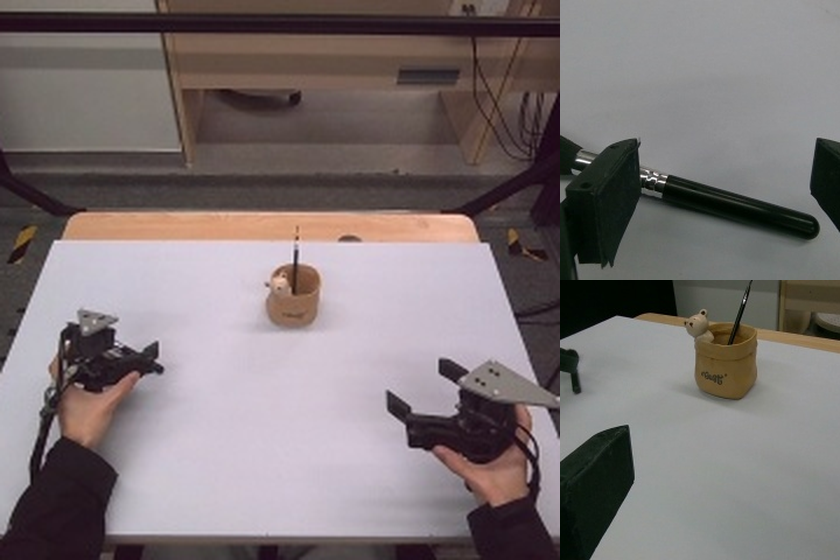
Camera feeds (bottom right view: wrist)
Could you tell me whether the cup at pixel <726, 362> would fit into a gap 6 inches wide? (yes/no) yes
What's the depth of the thin upright brush at pixel <741, 309> in this frame in inches? Roughly is fine. 13 inches.
